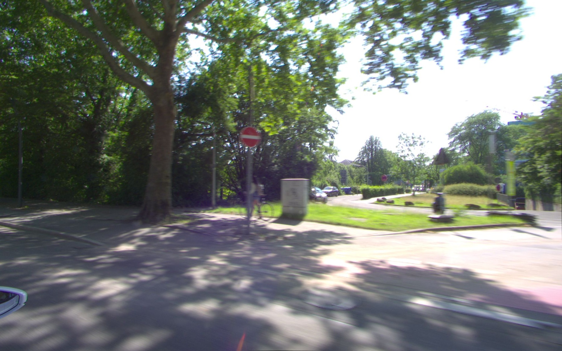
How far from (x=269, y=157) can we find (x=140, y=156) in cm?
866

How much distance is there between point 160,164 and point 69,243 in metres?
4.03

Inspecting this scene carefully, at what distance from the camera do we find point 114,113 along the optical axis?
22642 millimetres

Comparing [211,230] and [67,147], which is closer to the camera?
[211,230]

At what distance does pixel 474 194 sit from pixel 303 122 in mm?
30311

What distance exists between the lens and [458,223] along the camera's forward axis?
34.4 feet

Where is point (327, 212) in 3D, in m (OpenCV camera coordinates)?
(1.95, 1.28, 12.20)

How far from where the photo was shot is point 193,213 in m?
12.5

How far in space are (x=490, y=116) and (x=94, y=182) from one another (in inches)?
3533

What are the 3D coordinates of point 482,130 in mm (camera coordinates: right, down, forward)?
(51749, -12353, 73877)

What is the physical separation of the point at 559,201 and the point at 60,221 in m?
42.0

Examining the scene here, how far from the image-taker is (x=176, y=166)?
57.4ft

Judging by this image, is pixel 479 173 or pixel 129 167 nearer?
pixel 129 167

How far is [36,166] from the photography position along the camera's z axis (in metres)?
27.3

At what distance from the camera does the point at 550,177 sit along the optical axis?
1153 inches

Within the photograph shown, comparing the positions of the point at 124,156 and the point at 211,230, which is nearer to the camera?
the point at 211,230

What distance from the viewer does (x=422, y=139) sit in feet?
132

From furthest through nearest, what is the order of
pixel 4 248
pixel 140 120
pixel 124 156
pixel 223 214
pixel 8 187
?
pixel 8 187 → pixel 124 156 → pixel 140 120 → pixel 223 214 → pixel 4 248

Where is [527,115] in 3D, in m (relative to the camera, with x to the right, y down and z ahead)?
(15.77, -4.02, 18.41)

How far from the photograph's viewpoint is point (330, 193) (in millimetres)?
44337

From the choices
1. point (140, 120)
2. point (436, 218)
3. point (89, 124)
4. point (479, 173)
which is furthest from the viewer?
point (479, 173)

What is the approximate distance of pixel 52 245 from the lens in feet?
23.7

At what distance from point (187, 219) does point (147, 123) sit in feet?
28.8
